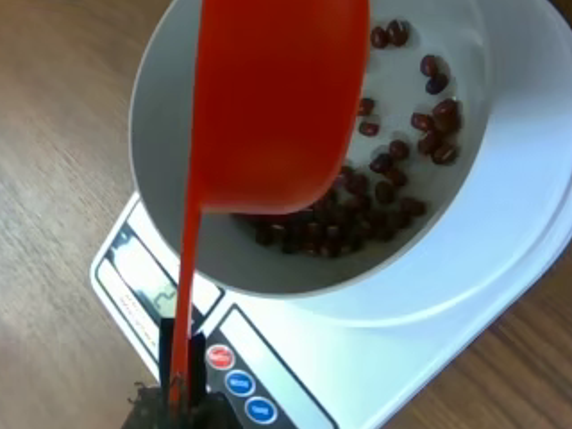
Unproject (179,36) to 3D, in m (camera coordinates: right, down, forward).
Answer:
(-0.039, -0.066, 0.209)

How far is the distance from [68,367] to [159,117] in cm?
18.3

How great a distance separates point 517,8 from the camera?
0.653 feet

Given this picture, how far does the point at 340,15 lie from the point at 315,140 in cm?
2.2

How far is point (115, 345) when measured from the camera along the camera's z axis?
308mm

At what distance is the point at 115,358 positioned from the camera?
12.07 inches

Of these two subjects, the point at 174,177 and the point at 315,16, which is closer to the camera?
the point at 315,16

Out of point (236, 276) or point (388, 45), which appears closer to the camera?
point (236, 276)

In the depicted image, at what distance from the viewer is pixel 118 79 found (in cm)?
32.7

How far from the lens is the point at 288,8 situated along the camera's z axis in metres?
0.10

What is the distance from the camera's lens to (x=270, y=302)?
244 mm

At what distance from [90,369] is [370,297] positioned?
18.2 centimetres

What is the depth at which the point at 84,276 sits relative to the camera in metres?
0.32

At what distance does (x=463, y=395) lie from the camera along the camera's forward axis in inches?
9.15

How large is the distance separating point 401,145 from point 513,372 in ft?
0.31

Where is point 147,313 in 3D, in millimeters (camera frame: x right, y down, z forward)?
(-68, 49, 279)

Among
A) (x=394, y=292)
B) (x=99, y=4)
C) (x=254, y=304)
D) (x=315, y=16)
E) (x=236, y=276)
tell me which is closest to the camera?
(x=315, y=16)

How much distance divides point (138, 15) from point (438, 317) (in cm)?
23.3

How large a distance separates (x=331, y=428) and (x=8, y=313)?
0.23 meters

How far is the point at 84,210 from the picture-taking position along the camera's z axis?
0.33m

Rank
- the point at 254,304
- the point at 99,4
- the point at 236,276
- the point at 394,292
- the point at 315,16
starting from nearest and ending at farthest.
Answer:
the point at 315,16 < the point at 236,276 < the point at 394,292 < the point at 254,304 < the point at 99,4

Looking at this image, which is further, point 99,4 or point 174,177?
point 99,4

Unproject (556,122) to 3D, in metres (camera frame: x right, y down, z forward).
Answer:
(0.082, -0.028, 0.193)
